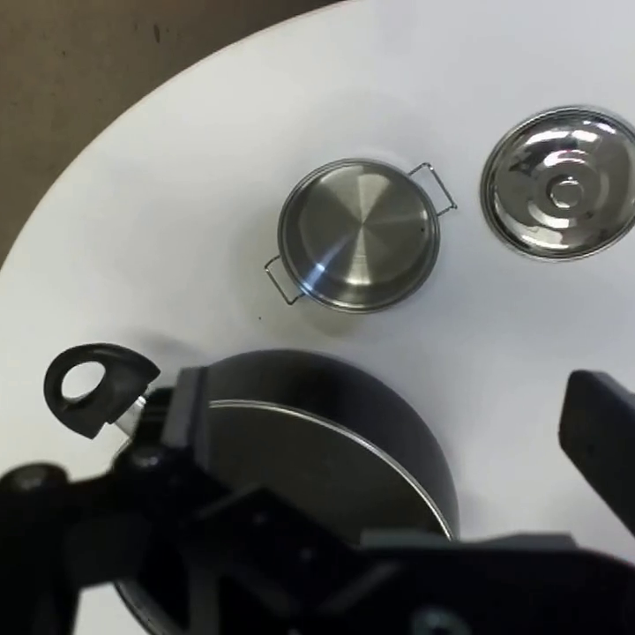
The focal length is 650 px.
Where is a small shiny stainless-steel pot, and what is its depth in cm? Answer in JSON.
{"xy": [360, 236], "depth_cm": 43.8}
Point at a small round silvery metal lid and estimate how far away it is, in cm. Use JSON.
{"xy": [565, 183], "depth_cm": 39.6}
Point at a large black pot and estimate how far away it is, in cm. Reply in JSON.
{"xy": [371, 412], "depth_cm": 41.3}
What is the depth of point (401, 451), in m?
0.40
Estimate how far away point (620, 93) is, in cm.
37.2
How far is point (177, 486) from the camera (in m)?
0.11
